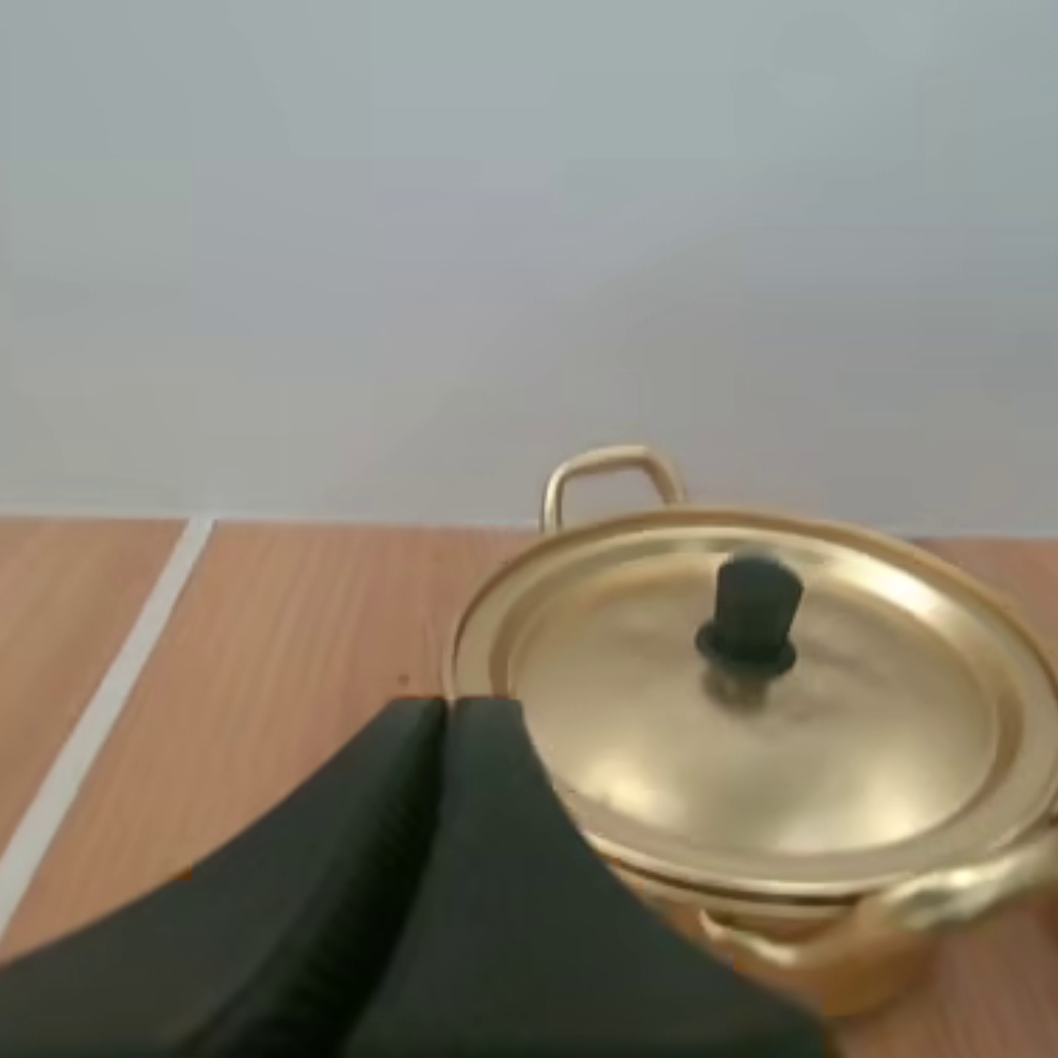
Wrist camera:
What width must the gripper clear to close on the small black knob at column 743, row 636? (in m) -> 0.021
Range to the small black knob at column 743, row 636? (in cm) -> 29.0
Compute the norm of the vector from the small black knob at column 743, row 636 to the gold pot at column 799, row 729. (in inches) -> 1.1
